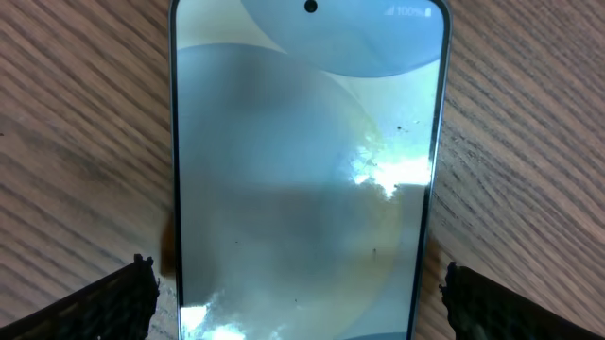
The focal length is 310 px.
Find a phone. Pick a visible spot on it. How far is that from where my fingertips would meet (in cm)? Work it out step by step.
Where the fingertips would meet: pixel (300, 279), depth ≈ 9.5 cm
Phone: pixel (307, 76), depth ≈ 8.3 cm
Forward = object depth - fingertip depth = 8.3 - 9.5 = -1.2 cm
Right of the fingertips ≈ 0.2 cm
Down from the fingertips ≈ -5.9 cm
Distance = sqrt(forward^2 + right^2 + down^2) = sqrt((-1.2)^2 + 0.2^2 + (-5.9)^2) = 6.0 cm
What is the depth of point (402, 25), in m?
0.080
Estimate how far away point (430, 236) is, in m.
0.104
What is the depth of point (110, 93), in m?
0.095
